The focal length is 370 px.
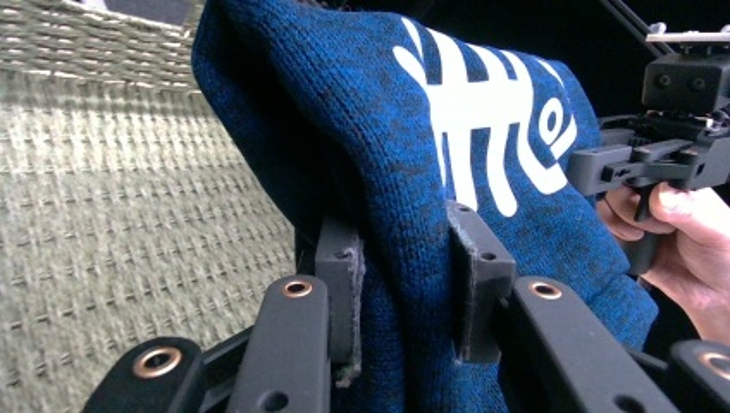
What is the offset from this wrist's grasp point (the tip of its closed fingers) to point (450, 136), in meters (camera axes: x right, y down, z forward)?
(0.018, -0.030, 0.013)

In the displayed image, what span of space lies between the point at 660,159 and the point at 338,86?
0.216 meters

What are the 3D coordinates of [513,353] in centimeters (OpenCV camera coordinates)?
(2.8, 2.7, 6.9)

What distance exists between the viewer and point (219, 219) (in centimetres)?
30.5

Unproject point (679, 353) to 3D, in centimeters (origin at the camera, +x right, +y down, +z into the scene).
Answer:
(4.6, 2.1, 5.4)

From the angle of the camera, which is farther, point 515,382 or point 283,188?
point 283,188

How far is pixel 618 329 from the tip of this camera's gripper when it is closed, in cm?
13.3

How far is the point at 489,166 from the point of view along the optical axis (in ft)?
0.491

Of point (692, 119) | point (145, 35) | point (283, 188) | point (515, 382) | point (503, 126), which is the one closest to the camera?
point (515, 382)

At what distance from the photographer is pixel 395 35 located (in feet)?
0.316

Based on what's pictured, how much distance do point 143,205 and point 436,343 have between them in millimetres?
263

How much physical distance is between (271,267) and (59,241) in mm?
140

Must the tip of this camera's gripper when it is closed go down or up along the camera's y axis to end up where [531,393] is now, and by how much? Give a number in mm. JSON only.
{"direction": "down", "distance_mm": 26}

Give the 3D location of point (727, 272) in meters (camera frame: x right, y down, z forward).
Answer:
(0.237, 0.044, 0.241)

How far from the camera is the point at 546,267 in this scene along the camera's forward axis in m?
0.150

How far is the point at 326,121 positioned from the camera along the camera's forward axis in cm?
7.6

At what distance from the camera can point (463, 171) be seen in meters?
0.135

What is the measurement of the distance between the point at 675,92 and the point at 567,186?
0.134m

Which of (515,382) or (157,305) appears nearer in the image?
(515,382)

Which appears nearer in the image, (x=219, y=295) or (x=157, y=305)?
(x=157, y=305)

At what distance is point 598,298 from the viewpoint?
0.174 m

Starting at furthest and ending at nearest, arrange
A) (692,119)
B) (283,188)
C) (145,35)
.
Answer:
(145,35) → (692,119) → (283,188)

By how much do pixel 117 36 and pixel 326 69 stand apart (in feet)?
0.978

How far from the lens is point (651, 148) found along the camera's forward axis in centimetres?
20.6

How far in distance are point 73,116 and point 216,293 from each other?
0.174 metres

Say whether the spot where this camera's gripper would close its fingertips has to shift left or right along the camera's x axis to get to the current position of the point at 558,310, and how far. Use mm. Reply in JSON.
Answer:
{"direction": "right", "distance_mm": 22}

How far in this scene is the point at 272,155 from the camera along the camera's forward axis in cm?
9.4
